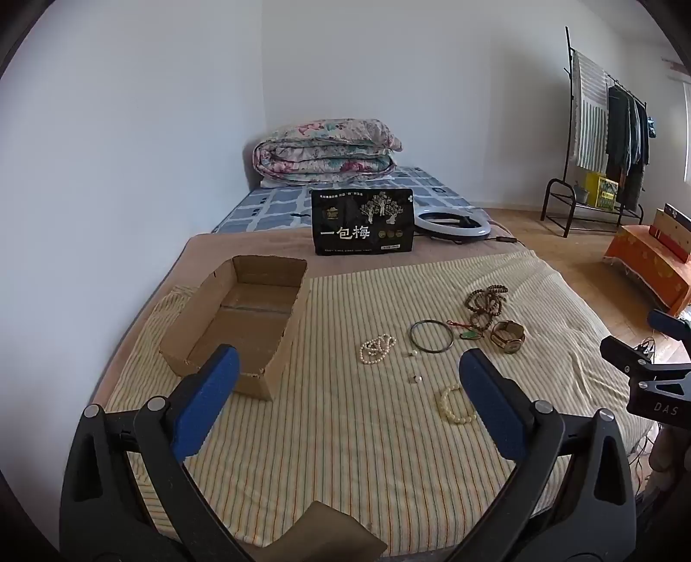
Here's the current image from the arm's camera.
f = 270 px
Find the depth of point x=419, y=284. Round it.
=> Roughly 20in from the viewpoint.
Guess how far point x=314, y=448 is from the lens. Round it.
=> It's 10in away.
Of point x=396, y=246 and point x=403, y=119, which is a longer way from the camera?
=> Point x=403, y=119 is farther.
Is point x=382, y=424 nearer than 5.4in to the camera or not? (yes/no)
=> No
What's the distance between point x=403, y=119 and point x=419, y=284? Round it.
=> Approximately 59in.
